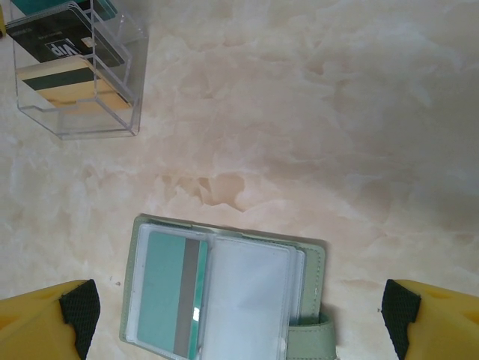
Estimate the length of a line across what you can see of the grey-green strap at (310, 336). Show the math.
True size ~ 2.8 cm
Endpoints: (288, 336), (334, 336)
Size in pixels = 334 - 288 = 46 px
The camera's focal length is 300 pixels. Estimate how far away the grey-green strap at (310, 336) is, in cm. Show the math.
Depth = focal length * true size / size in pixels = 300 * 2.8 / 46 = 18.3 cm
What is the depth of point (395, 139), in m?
0.18
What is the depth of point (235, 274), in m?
0.20
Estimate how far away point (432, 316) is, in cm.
7.1
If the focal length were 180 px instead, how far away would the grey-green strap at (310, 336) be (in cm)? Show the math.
Depth = focal length * true size / size in pixels = 180 * 2.8 / 46 = 11.0 cm
